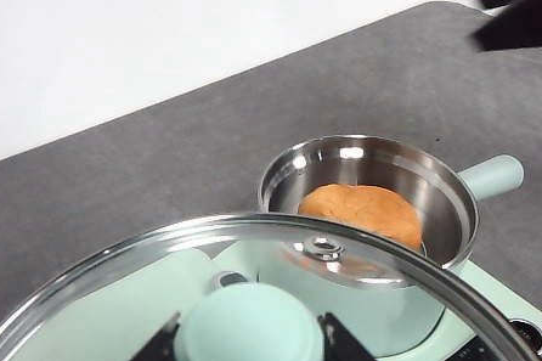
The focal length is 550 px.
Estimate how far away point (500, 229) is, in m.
0.581
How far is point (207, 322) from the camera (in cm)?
11.1
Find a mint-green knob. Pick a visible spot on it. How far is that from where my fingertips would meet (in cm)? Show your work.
Where the fingertips would meet: at (254, 336), depth ≈ 12.3 cm
Mint-green knob: at (249, 343), depth ≈ 10.7 cm
Forward = object depth - fingertip depth = 10.7 - 12.3 = -1.6 cm
Right of the fingertips ≈ -0.1 cm
Down from the fingertips ≈ -0.3 cm
Distance = √(forward² + right² + down²) = √((-1.6)² + (-0.1)² + (-0.3)²) = 1.6 cm
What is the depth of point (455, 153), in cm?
67.7
